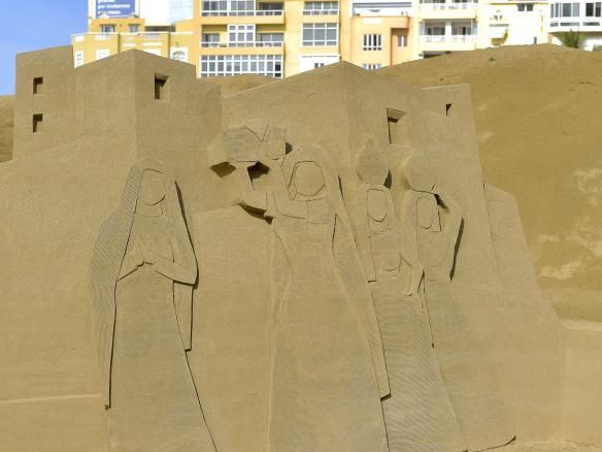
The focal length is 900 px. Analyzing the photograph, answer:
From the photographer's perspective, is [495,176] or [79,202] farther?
[495,176]

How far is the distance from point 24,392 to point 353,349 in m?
3.54

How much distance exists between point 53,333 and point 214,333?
67.4 inches

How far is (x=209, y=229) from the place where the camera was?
385 inches

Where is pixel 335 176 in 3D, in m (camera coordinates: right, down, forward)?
(0.38, -0.54, 9.92)

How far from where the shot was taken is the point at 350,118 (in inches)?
399

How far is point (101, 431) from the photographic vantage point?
9.20m

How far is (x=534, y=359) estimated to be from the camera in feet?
36.2

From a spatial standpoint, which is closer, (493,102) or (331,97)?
(331,97)

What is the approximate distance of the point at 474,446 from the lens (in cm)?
1020

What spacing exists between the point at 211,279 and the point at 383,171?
7.54 ft

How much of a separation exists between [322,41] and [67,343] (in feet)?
91.2

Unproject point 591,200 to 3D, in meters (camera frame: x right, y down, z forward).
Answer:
(6.01, -0.52, 18.57)

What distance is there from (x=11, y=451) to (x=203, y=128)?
13.3ft

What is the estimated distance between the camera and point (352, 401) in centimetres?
947

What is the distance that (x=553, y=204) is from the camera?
1878cm

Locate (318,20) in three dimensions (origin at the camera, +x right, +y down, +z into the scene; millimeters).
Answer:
(679, -8205, 35731)

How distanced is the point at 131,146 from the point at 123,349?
84.3 inches

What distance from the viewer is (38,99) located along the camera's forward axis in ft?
34.7

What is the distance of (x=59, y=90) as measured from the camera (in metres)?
10.4

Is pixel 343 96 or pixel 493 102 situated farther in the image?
pixel 493 102
